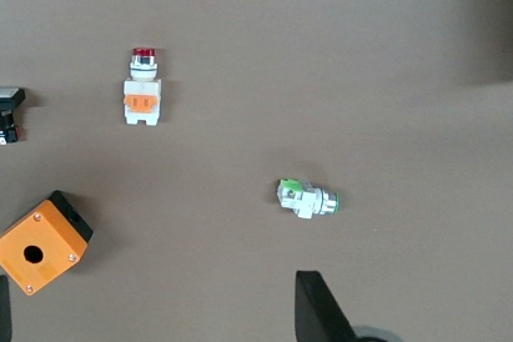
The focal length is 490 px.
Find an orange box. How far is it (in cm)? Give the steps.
Position in the image: (48, 240)
Edge pixels: (22, 218), (64, 271)
Size in the image = sqrt((64 - 22)^2 + (271 - 218)^2) = 68 px
Actual size: about 7.3 cm
Distance = focal length * actual size / size in the image = 490 * 7.3 / 68 = 52.6 cm
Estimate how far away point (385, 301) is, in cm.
58.3
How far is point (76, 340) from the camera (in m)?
0.616
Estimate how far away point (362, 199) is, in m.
0.557
